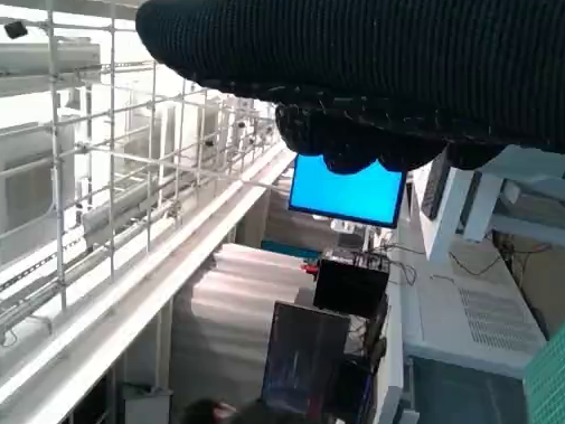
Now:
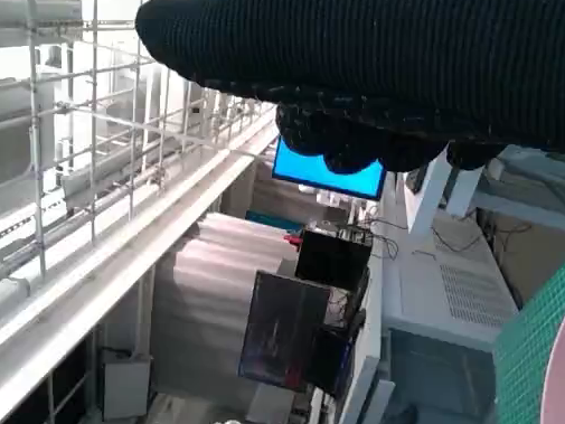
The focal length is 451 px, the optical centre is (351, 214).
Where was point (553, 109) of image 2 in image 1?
on the gripper
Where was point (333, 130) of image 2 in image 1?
moved
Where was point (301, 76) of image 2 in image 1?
on the gripper
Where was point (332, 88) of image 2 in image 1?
on the gripper
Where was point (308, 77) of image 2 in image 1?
on the gripper
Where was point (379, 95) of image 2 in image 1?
on the gripper
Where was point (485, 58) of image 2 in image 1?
on the gripper
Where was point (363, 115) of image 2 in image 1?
on the gripper
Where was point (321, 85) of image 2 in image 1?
on the gripper
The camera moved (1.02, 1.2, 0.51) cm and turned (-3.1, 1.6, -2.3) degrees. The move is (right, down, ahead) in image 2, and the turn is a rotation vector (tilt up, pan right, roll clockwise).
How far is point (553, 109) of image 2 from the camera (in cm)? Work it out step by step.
In image 1: it moves with the camera, so can't triangulate
Depth ≈ 6.1 cm
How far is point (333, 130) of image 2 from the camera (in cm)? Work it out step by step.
In image 1: it moved, so can't triangulate
Depth ≈ 11.7 cm
